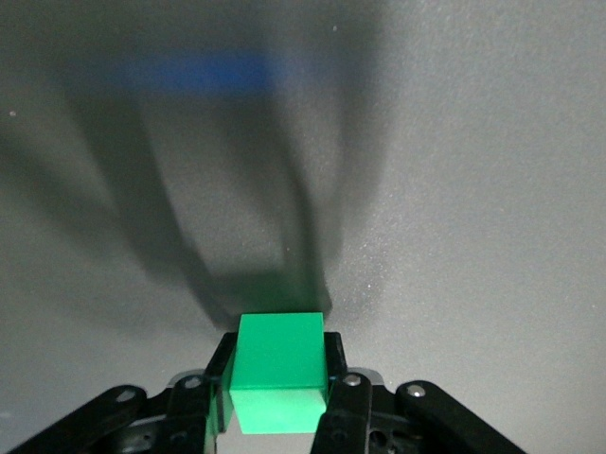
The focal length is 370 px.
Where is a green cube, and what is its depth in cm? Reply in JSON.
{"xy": [278, 378], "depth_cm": 13.3}
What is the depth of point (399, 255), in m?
0.140
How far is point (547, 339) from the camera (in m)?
0.179
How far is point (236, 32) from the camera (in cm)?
9.1
